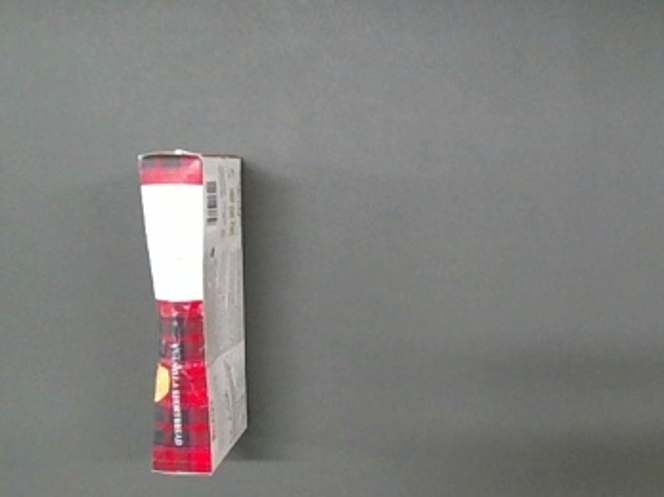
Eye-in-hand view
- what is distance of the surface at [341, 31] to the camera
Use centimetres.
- Roughly 53.1 centimetres from the viewpoint.
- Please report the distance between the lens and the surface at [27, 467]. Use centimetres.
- Depth: 58.6 centimetres.
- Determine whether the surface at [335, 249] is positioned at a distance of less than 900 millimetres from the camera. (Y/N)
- Y
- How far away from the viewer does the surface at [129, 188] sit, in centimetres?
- Estimated at 56.0 centimetres.
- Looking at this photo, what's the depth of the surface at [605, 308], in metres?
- Depth: 0.526 metres.
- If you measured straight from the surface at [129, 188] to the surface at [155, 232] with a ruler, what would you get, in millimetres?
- Around 107 millimetres, point to point.
